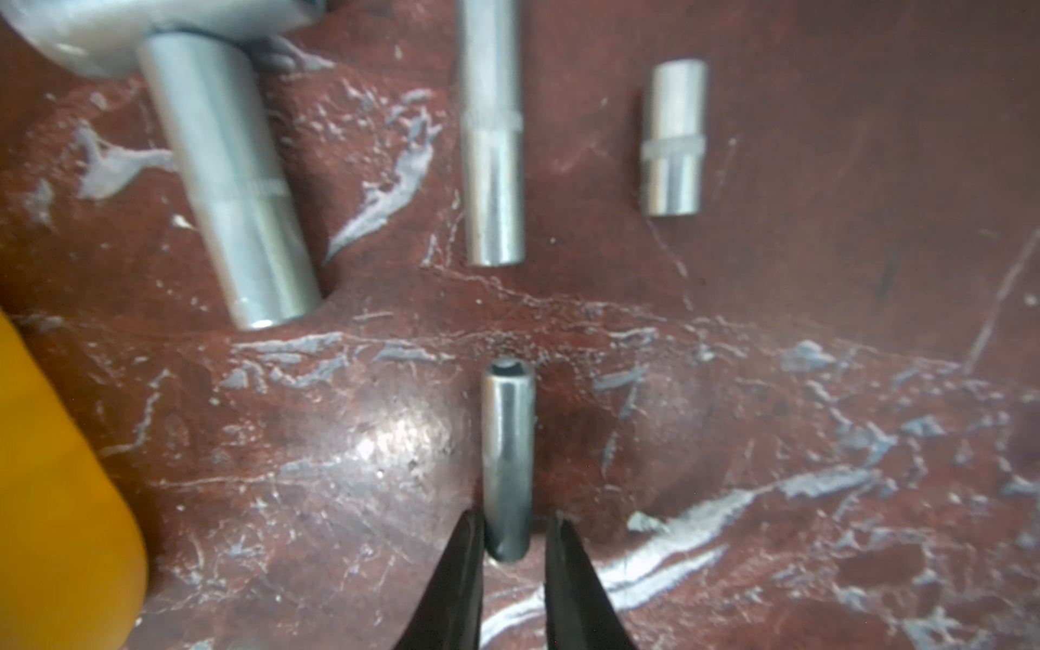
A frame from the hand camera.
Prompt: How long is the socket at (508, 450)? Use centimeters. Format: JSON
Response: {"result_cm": 4.9}

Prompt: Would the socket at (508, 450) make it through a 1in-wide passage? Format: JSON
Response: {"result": true}

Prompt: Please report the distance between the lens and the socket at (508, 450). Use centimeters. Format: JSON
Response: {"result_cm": 8.7}

